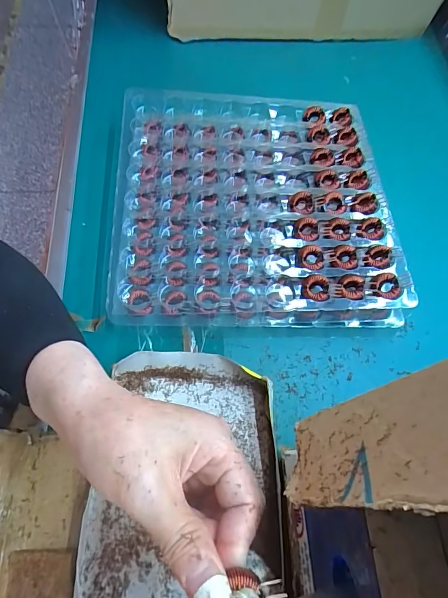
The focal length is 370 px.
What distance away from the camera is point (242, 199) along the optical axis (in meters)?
0.408

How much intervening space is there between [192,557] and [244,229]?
301 millimetres

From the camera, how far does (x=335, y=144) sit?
1.418 ft

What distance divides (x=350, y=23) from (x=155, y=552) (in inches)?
31.11

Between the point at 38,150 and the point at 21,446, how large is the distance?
1.430 metres

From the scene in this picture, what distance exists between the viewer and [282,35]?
583mm

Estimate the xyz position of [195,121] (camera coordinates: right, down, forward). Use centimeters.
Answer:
(-3.4, -21.1, 44.6)

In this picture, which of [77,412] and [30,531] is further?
[30,531]

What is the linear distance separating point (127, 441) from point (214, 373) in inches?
6.35

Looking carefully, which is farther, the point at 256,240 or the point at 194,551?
the point at 256,240

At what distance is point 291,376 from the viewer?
0.351 meters

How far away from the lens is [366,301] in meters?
0.341

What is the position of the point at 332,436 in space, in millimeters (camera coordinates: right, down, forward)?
(53, 67, 175)

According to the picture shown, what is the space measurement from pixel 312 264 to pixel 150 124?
26.3cm

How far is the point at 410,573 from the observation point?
0.134 m

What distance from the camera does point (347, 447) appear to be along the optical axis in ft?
0.531

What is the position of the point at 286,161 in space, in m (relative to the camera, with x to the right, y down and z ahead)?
(0.072, -0.158, 0.428)

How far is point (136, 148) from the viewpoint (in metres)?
0.406

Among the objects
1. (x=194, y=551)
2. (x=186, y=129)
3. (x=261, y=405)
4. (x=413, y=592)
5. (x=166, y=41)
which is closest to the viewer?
(x=413, y=592)

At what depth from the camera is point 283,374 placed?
351 mm

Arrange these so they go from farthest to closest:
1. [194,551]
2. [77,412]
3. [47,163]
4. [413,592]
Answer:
[47,163] > [77,412] > [194,551] > [413,592]

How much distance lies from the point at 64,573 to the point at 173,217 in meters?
0.318

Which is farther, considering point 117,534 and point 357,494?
point 117,534
